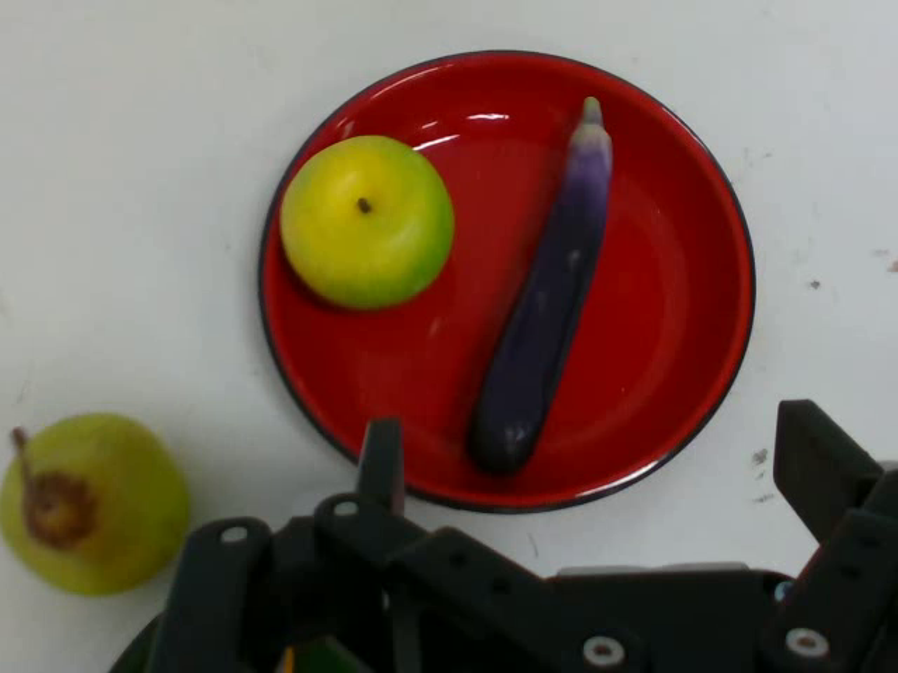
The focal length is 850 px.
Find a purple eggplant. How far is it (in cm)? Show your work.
Location: (547, 302)
Edges: (488, 472), (609, 138)
Span in the image = sqrt((609 - 488)**2 + (472 - 138)**2) = 355 px
Physical span ~ 18.1 cm
Depth = focal length * physical span / span in the image = 850 * 18.1 / 355 = 43.3 cm
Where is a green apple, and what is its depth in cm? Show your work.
Location: (368, 222)
Edges: (289, 263), (444, 185)
Span in the image = sqrt((444 - 289)**2 + (263 - 185)**2) = 174 px
Physical span ~ 8.2 cm
Depth = focal length * physical span / span in the image = 850 * 8.2 / 174 = 40.1 cm
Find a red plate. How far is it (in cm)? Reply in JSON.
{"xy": [672, 281], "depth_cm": 44.2}
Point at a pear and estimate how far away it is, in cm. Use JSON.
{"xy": [90, 498], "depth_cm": 32.6}
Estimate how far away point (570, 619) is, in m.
0.098
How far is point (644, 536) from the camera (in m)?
0.406
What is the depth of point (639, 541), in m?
0.406
